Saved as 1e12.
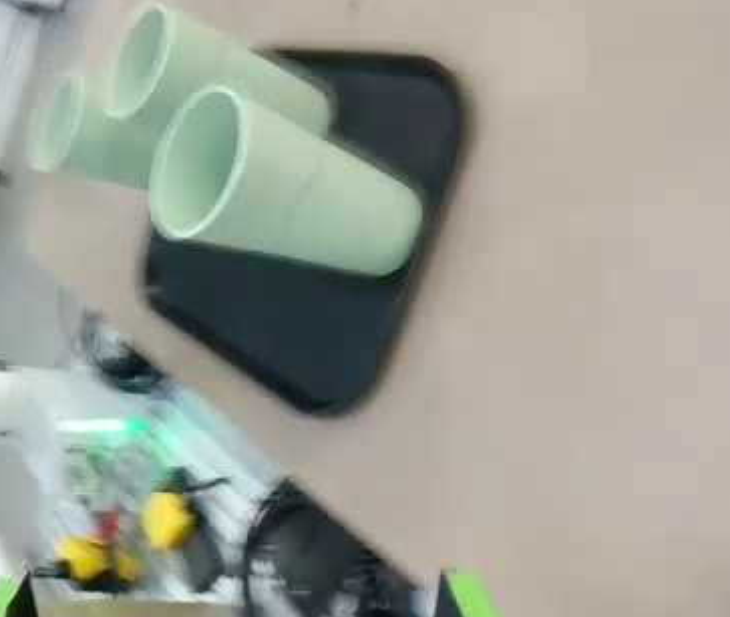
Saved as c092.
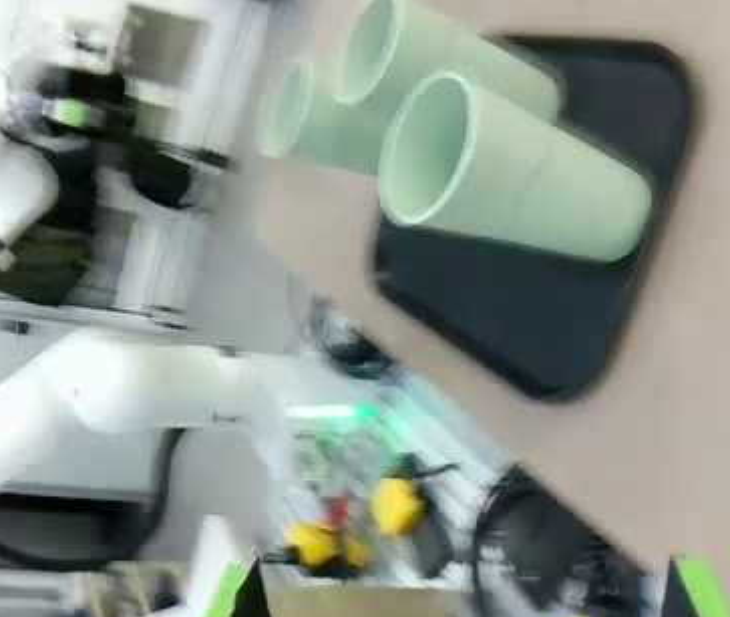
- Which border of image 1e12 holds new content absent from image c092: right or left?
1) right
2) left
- 1
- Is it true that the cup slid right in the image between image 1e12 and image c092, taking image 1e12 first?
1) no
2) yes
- 2
